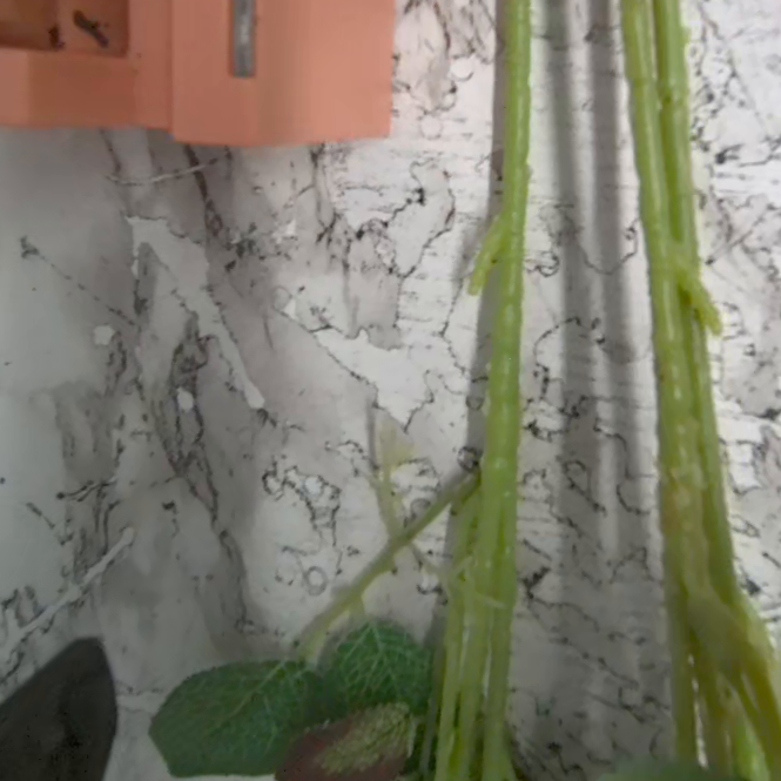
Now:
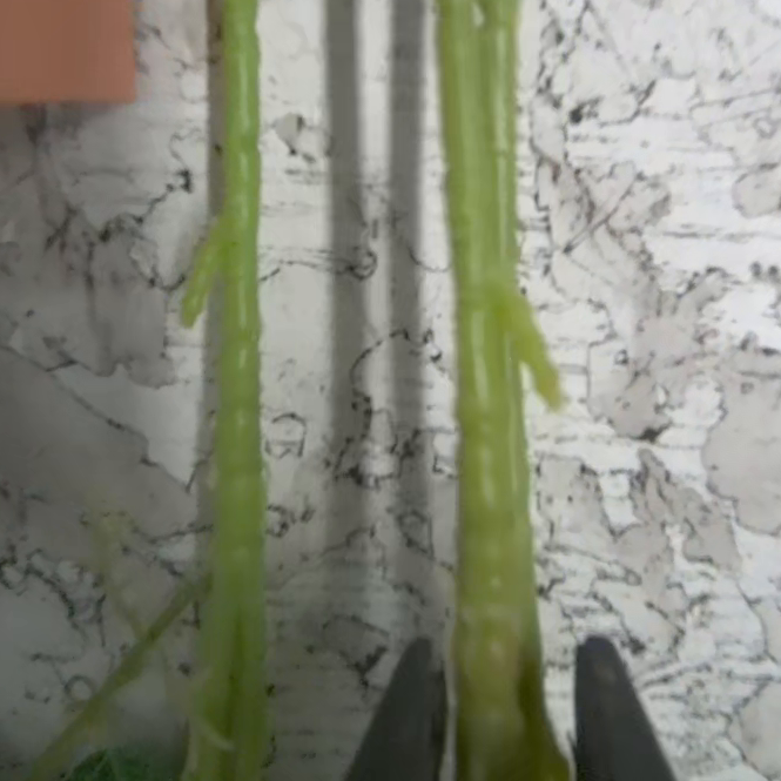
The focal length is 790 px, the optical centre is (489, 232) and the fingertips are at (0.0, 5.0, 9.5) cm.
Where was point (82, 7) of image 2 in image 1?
[364, 70]
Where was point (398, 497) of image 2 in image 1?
[565, 448]
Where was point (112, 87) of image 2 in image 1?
[377, 126]
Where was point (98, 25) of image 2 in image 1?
[371, 82]
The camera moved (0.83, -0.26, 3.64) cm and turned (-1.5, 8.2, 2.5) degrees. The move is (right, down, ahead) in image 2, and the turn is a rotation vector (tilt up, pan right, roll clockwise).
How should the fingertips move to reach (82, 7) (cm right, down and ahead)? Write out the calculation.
Match in image 1: (364, 70)
Lens distortion: small
Without the rotation = (364, 70) rotated by (1.5, -8.2, -2.5) degrees = (236, 51)
Parallax in x = 236 - 82 = 154 px
Pixels from centre = 236 - 489 = -253 px
Depth = (focal length * move right - pixels from centre * move ahead) / parallax = (790 * 0.83 - (-253) * 3.64) / 154 = (655.7 - (-920.92)) / 154 = 1576.62 / 154 = 10.2 cm
Right of the camera = (x - centre x) * depth / focal length = (82 - 489) * 10.2 / 790 = -5.3 cm
Down from the camera = (y - centre y) * depth / focal length = (7 - 232) * 10.2 / 790 = -2.9 cm
Offset = (right, down, depth) - fingertips = (-5.3, -2.9, 10.2) - (0.0, 5.0, 9.5) = (-5.3, -7.9, 0.7) cm
Between the fingers? no
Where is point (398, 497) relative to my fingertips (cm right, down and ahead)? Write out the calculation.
Match in image 1: (565, 448)
Lens distortion: small
Without the rotation = (565, 448) rotated by (1.5, -8.2, -2.5) degrees = (460, 424)
Parallax in y = 424 - 497 = -73 px
Pixels from centre = 424 - 232 = 192 px
Depth = (focal length * move down - pixels from centre * move ahead) / parallax = (790 * (-0.26) - 192 * 3.64) / (-73) = (-205.4 - 698.88) / (-73) = -904.28 / (-73) = 12.4 cm
Right of the camera ≈ -1.4 cm
Down from the camera ≈ 3.9 cm
Offset = (right, down, depth) - fingertips = (-1.4, 3.9, 12.4) - (0.0, 5.0, 9.5) = (-1.4, -1.1, 2.9) cm
Between the fingers? no
